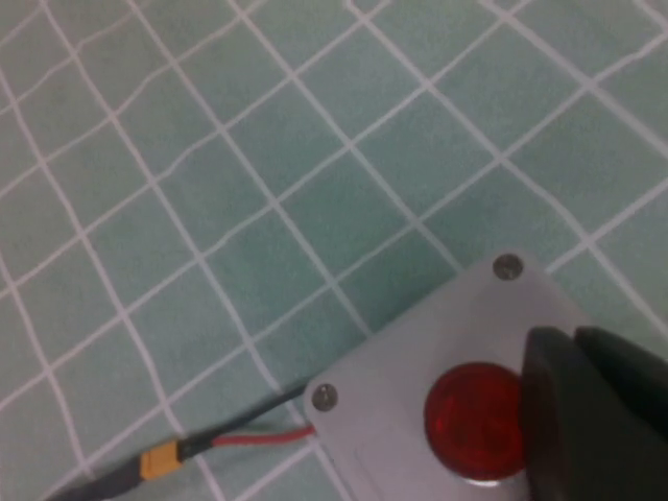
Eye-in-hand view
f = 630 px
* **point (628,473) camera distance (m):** 0.046
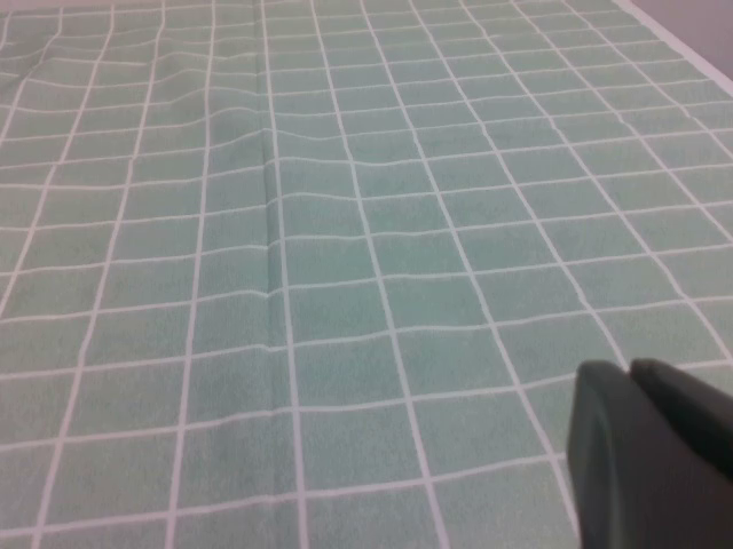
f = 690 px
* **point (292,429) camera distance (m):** 0.255
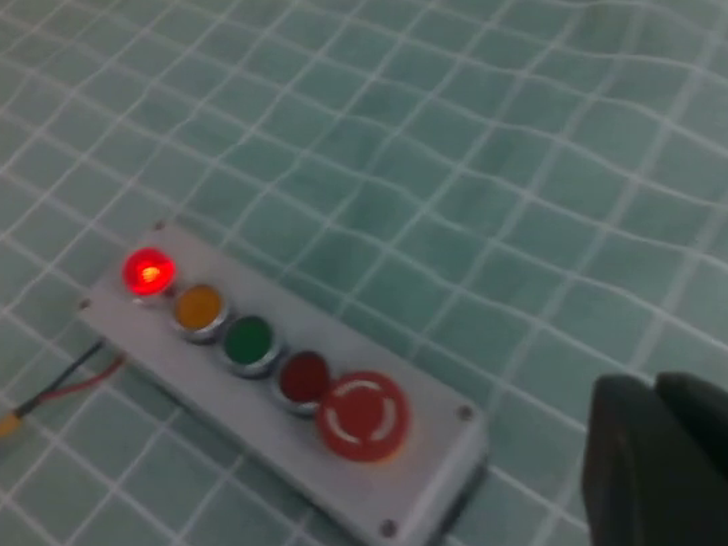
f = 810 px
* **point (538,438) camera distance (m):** 0.299
